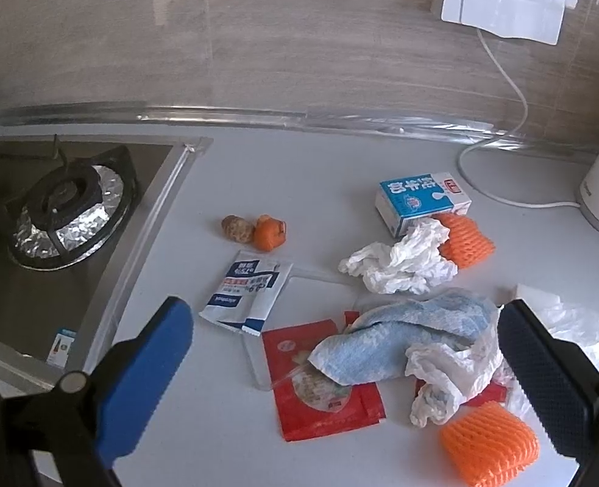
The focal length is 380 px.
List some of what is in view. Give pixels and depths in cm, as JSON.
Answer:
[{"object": "gas stove", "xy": [64, 209], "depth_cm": 43.2}, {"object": "white-blue sachet", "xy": [247, 291], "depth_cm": 39.0}, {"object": "blue milk carton", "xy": [421, 200], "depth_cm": 43.8}, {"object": "blue cloth", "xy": [412, 337], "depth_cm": 32.9}]

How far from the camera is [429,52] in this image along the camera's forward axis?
0.488m

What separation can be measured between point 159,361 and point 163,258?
366 millimetres

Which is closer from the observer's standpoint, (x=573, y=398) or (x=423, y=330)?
(x=573, y=398)

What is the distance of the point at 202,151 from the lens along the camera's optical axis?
57.0cm

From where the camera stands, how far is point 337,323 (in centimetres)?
38.2

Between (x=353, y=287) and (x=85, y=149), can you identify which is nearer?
(x=353, y=287)

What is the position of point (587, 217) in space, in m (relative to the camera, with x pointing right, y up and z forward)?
(0.451, 0.030, 0.466)

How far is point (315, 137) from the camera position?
59.3 centimetres

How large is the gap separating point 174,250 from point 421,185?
319 millimetres

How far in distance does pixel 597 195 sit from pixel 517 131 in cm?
19.4

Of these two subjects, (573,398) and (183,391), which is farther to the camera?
(183,391)

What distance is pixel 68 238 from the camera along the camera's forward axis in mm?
423

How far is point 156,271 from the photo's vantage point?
423mm

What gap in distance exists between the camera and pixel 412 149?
1.891 ft

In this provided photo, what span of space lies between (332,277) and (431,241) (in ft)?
0.384

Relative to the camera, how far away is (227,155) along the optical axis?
56.4 cm

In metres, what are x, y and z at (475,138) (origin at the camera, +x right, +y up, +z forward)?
(0.303, 0.178, 0.580)
